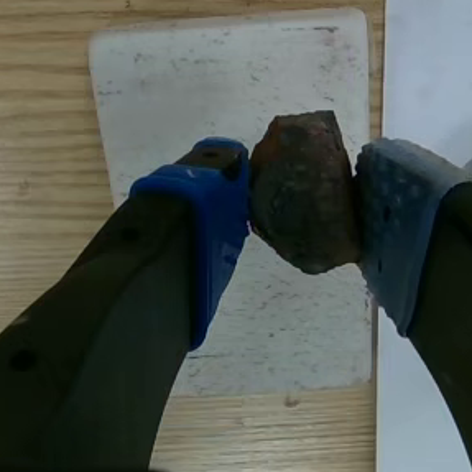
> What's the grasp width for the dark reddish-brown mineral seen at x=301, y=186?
approximately 0.9 in
